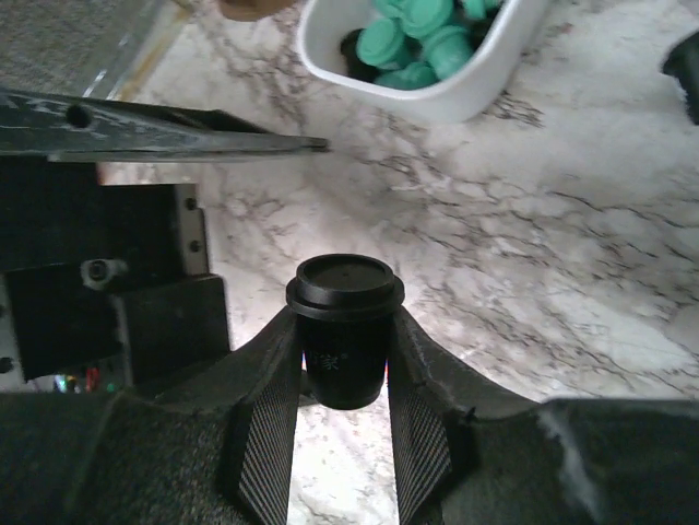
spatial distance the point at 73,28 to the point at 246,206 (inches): 16
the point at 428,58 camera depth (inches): 12
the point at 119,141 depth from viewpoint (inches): 6
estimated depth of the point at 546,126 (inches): 11
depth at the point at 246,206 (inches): 16
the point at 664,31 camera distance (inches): 10
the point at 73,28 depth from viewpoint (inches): 23
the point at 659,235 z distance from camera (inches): 9
